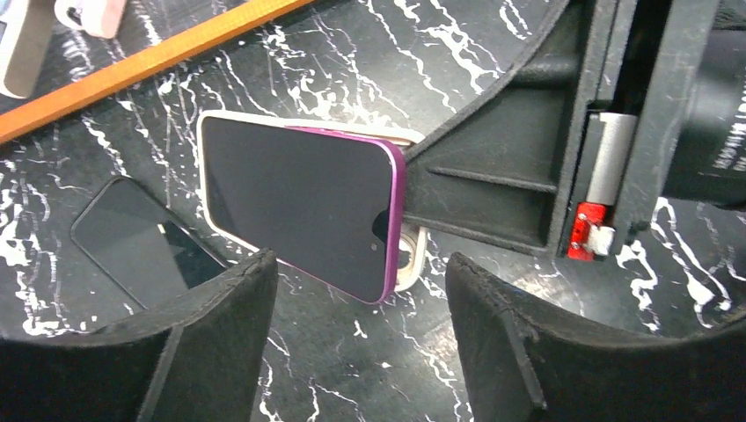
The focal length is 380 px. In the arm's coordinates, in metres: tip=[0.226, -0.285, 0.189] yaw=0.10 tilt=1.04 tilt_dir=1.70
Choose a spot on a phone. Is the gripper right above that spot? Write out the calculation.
Phone: at (303, 185)
Spot straight below the gripper: (361, 260)
Gap right in the picture: about -0.027 m
Gap up in the picture: about 0.035 m
Picture right, in the arm's axes = (cos(yaw), sin(yaw)) = (cos(0.10), sin(0.10)) = (0.995, 0.100)
Picture up, in the arm's axes = (-sin(yaw), cos(yaw)) = (-0.100, 0.995)
Move = gap right * picture right + gap up * picture up = -0.027 * (0.995, 0.100) + 0.035 * (-0.100, 0.995) = (-0.030, 0.032) m
Goal = tip + move = (0.226, -0.285) + (-0.030, 0.032) = (0.196, -0.253) m
Length of the move = sqrt((-0.030)^2 + 0.032^2) = 0.044 m
Lined up (within 0.02 m)? 0.044 >= 0.02, so no
